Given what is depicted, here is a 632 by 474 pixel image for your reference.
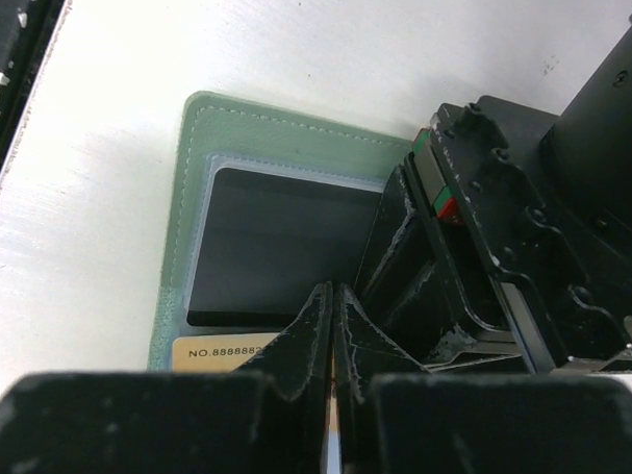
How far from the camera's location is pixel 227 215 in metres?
0.142

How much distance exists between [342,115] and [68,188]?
0.082 meters

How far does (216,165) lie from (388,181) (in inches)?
2.15

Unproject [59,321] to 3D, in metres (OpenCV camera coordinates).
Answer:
(-0.076, 0.025, 0.136)

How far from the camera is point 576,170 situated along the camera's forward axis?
9.6 cm

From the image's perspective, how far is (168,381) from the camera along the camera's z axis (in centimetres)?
3.5

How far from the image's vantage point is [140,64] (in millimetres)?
120

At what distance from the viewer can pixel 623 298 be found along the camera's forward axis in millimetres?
81

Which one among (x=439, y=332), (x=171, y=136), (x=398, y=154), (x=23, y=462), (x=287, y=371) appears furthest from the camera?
(x=398, y=154)

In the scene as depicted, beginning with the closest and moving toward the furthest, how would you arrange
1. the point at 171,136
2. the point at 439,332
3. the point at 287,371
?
the point at 287,371, the point at 439,332, the point at 171,136

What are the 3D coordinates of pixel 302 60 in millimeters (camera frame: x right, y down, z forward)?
(-4, -52, 133)

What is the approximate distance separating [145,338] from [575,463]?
13.9 cm

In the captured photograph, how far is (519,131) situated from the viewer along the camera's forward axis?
0.379 ft

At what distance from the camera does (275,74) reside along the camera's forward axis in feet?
0.434

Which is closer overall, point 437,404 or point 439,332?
point 437,404

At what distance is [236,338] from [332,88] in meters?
0.084

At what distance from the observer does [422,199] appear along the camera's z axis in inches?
4.66

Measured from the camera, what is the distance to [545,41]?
6.27 inches

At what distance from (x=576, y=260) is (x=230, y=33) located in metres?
0.103

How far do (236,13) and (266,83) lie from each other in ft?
0.065

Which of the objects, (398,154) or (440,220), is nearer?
(440,220)

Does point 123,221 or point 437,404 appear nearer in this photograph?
point 437,404

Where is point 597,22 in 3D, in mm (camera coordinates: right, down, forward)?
(106, -81, 164)
